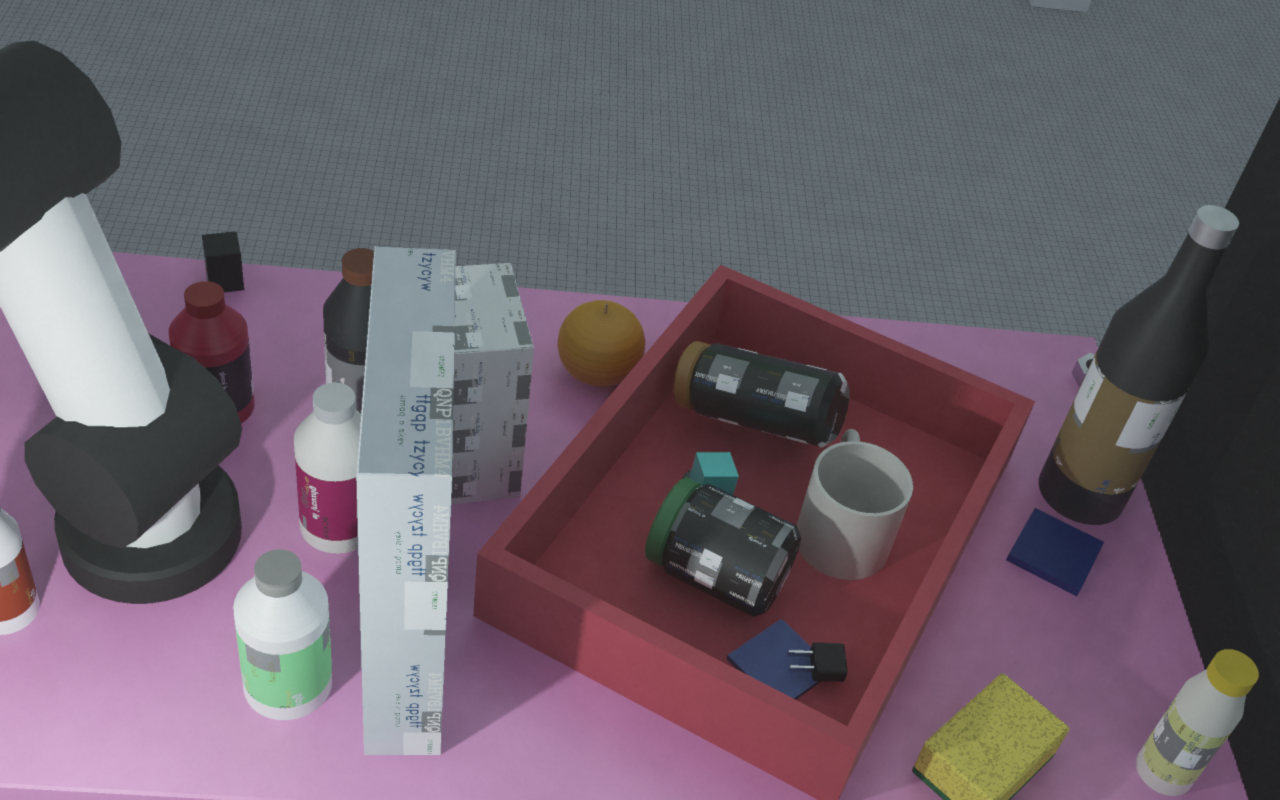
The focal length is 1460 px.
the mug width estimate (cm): 7.6
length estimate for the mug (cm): 10.9
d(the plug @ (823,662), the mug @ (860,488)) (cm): 17.6
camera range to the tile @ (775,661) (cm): 109.6
